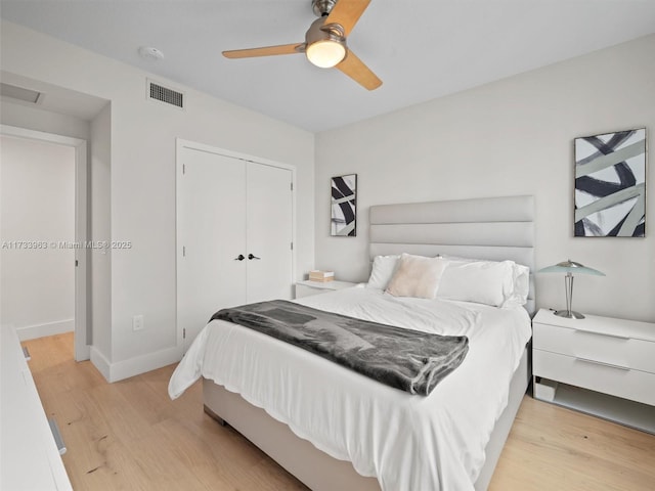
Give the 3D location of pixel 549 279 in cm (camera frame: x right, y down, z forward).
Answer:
(187, 29, 266)

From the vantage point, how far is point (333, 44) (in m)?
1.74

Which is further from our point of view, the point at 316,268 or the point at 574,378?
the point at 316,268

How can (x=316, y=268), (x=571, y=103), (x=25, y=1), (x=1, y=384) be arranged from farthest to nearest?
1. (x=316, y=268)
2. (x=571, y=103)
3. (x=25, y=1)
4. (x=1, y=384)

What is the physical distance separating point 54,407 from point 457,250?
3.47 metres

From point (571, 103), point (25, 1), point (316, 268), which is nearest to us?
point (25, 1)

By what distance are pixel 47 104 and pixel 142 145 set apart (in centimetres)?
79

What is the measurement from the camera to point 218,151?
10.8ft

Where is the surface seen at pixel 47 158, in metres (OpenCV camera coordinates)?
(-3.31, -1.04, 3.74)

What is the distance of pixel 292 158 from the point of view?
4.10m

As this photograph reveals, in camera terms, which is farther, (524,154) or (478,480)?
(524,154)

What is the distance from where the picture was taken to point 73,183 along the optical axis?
3947 millimetres

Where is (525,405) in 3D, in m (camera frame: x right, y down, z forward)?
(1.43, 1.16, 2.28)

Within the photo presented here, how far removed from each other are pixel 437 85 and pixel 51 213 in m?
4.55

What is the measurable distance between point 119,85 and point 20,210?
2209mm

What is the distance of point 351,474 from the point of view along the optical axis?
1.25m

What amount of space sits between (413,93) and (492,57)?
30.5 inches

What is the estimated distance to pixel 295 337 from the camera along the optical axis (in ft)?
5.20

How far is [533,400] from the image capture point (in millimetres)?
2348

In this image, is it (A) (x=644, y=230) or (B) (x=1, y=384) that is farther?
(A) (x=644, y=230)

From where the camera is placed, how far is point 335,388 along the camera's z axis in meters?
1.28

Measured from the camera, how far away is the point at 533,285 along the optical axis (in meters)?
2.67

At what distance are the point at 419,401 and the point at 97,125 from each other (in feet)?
11.1
